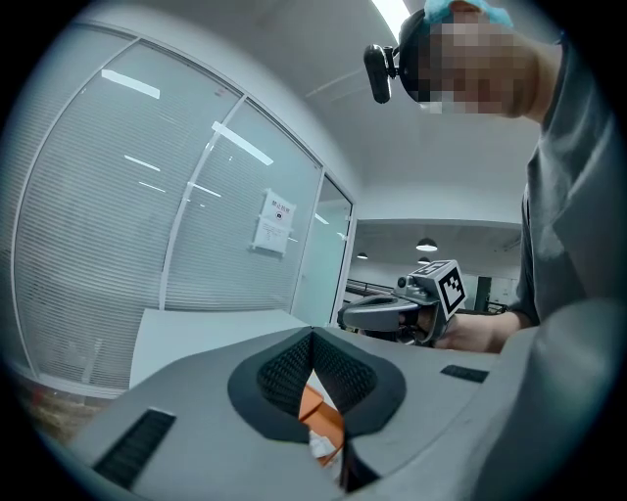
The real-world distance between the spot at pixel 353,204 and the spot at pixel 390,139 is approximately 1.37 meters.
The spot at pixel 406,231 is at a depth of 4.71 meters.
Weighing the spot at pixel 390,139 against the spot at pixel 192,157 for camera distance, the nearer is the spot at pixel 192,157.
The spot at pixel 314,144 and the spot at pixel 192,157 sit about 1.29 meters from each other.
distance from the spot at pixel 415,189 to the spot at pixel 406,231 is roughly 3.27 meters
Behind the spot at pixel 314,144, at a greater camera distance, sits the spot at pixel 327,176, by 0.27 meters.
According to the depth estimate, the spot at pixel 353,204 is 2.34 meters from the camera.
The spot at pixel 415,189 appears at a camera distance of 1.92 meters.
